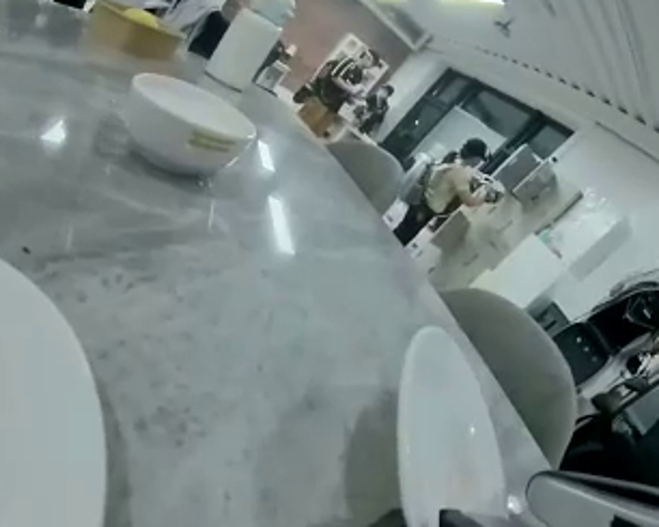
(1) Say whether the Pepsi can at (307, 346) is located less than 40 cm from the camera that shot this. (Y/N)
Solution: This photo doesn't show any Pepsi can.
